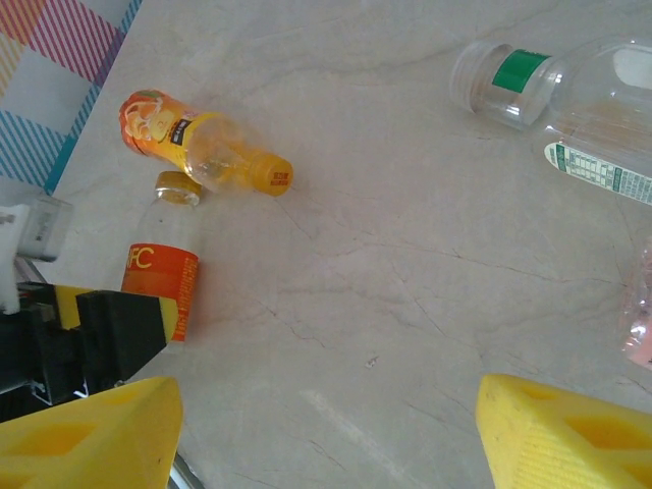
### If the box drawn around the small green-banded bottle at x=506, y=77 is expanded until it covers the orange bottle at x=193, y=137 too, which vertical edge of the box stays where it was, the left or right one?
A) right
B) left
A

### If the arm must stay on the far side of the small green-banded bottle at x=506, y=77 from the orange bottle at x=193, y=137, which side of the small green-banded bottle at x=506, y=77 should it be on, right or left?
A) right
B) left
A

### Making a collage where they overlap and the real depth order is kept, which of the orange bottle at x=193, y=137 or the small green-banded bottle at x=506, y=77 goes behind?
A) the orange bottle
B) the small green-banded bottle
A

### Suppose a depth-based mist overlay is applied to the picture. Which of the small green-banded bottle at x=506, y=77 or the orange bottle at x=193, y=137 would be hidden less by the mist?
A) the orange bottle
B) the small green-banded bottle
B

